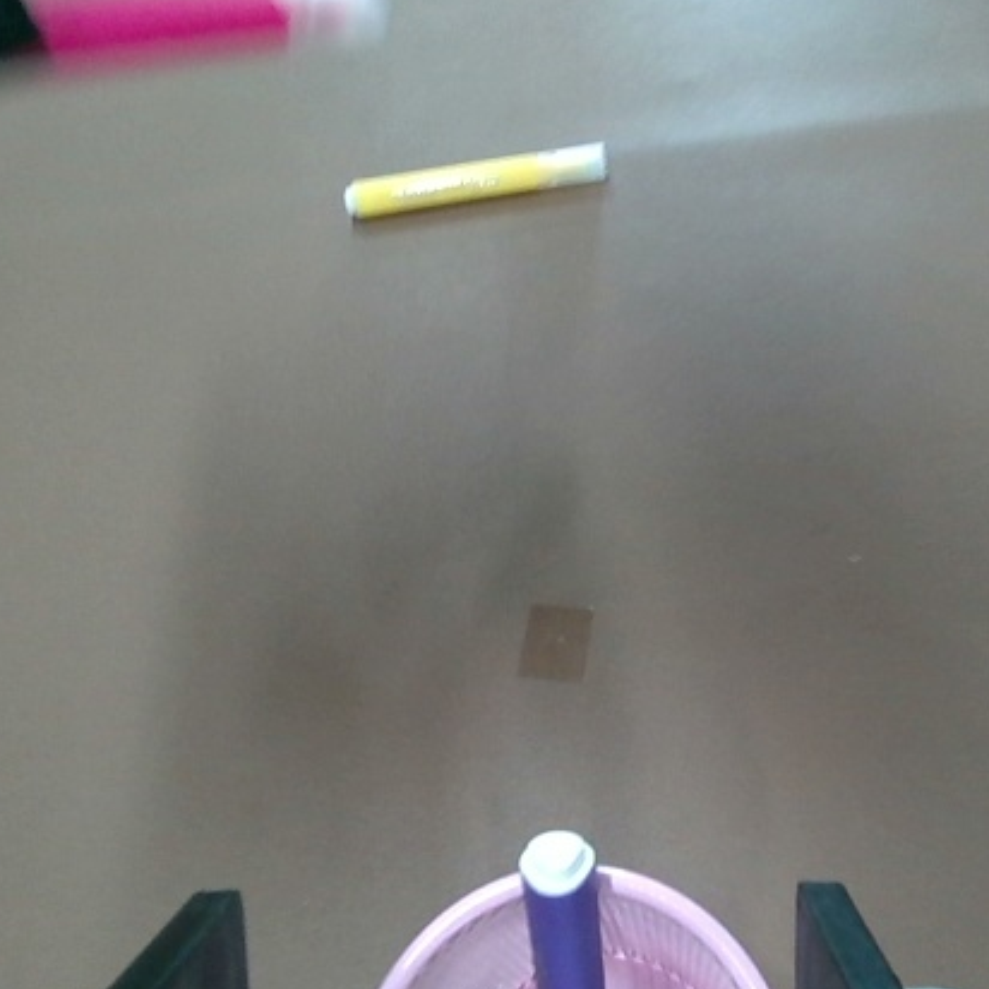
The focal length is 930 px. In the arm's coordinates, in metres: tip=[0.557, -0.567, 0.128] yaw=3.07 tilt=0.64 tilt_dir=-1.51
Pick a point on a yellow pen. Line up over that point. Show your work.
Yellow pen: pixel (380, 195)
Spot straight below the gripper: (525, 905)
Gap right in the image ≈ -0.106 m
Gap up in the image ≈ 0.377 m
Image right, in the arm's axes = (cos(yaw), sin(yaw)) = (cos(3.07), sin(3.07)) = (-0.997, 0.072)
Image up, in the arm's axes = (-sin(yaw), cos(yaw)) = (-0.072, -0.997)
Move = gap right · image right + gap up · image up = -0.106 · (-0.997, 0.072) + 0.377 · (-0.072, -0.997) = (0.079, -0.384) m
New position = tip + move = (0.557, -0.567) + (0.079, -0.384) = (0.636, -0.951) m
Length of the move = √(0.079² + (-0.384)²) = 0.392 m
Lined up before the move (within 0.02 m)? 0.392 ≥ 0.02, so no
